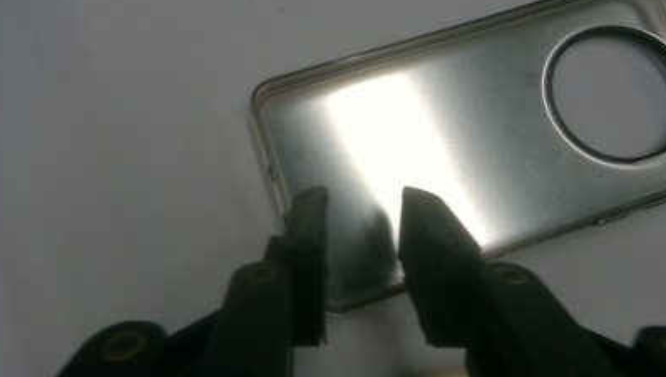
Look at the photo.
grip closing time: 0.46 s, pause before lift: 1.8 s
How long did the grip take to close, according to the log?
The grip took 0.46 s to close.
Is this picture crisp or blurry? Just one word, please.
Blurry
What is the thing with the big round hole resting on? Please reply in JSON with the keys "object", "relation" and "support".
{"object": "phone-case-shaped piece", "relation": "on", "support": "pale flat surface"}
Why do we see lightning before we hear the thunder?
We see lightning first because light travels much faster than sound.
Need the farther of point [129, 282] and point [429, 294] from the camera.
point [129, 282]
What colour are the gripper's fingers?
The gripper's fingers are black.
